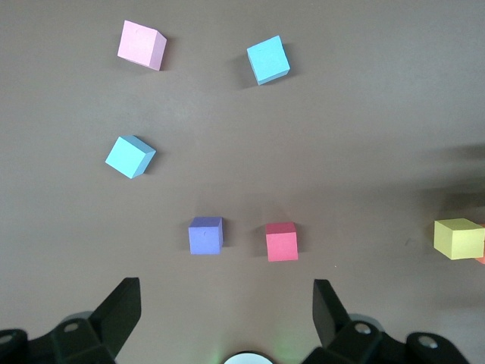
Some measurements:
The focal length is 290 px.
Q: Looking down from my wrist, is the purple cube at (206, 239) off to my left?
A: yes
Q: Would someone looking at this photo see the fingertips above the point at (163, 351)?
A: Yes.
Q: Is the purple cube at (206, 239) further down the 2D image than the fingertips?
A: No.
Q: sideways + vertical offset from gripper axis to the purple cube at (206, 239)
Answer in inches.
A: It's 2.7 inches left and 3.3 inches down in the gripper's frame.
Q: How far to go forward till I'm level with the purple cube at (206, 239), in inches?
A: 16.7 inches ahead.
